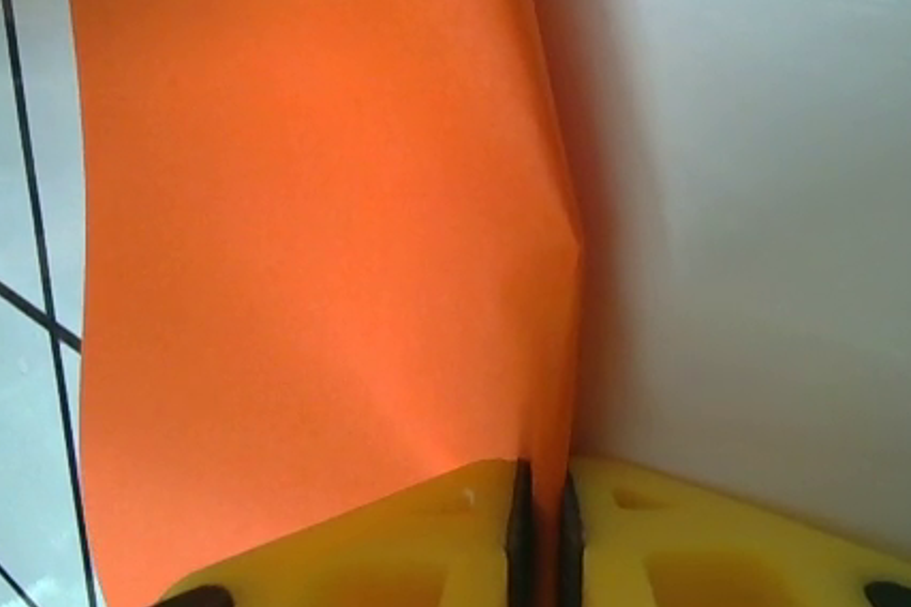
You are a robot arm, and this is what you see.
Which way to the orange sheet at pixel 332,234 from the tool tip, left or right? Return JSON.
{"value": "left"}
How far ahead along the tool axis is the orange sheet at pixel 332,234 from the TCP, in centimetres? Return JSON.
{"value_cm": 2.1}
